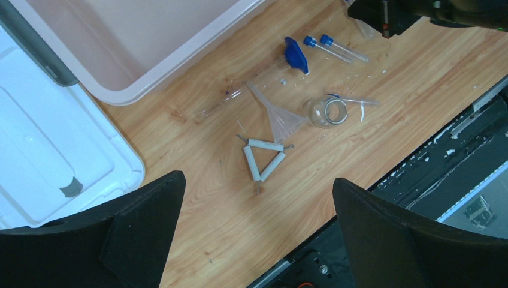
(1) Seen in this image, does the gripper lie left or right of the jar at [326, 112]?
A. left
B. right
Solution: A.
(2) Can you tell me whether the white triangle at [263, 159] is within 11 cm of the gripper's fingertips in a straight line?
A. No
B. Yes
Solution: A.
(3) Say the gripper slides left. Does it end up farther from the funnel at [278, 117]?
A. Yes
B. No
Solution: A.
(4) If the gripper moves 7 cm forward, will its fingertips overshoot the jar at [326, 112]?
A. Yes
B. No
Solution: B.
